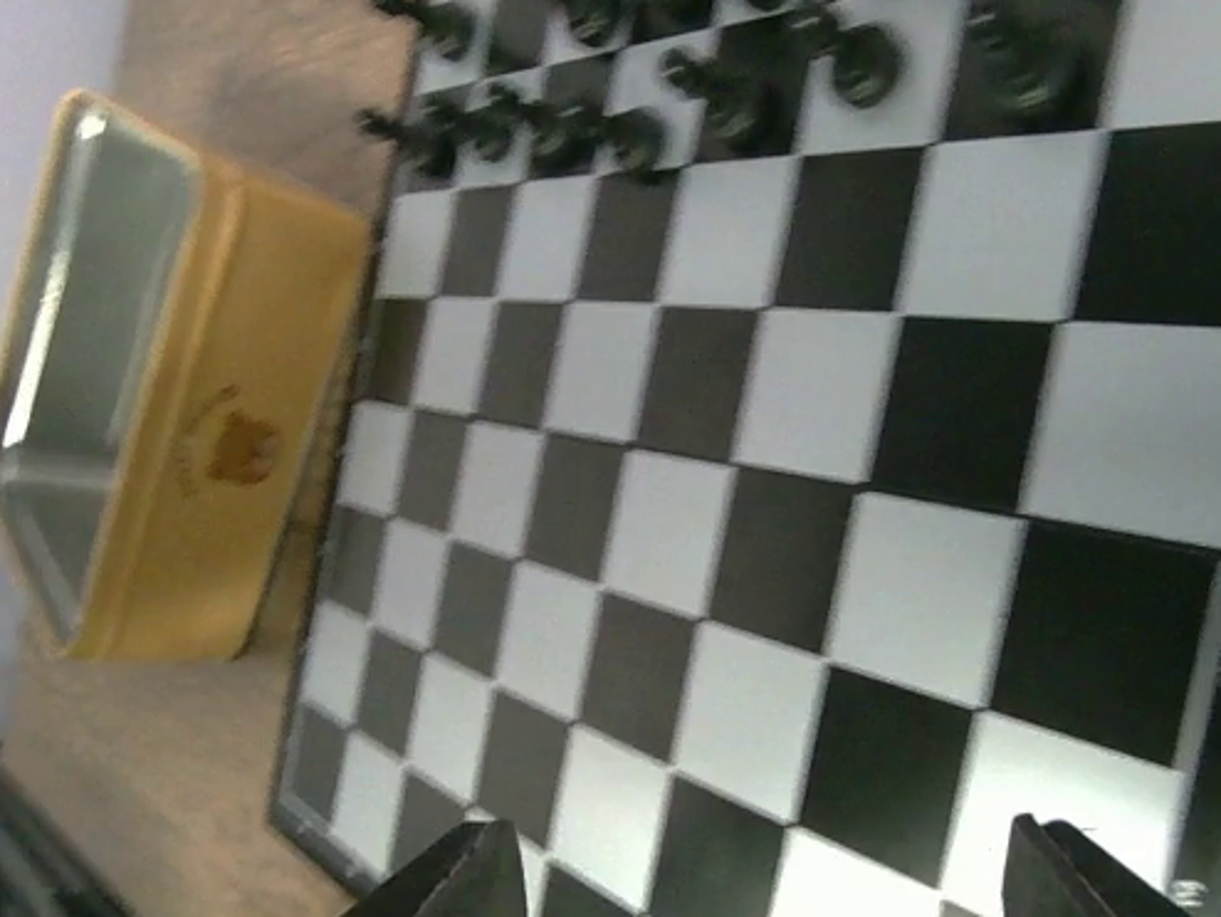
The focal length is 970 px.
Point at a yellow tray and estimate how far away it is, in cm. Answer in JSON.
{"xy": [189, 285], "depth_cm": 30.0}
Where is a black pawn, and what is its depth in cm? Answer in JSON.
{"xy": [863, 67], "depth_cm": 17.8}
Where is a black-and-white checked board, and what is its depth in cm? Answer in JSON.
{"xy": [853, 495], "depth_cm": 17.8}
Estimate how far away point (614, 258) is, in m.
0.229
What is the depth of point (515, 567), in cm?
24.0
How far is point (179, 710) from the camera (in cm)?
40.2
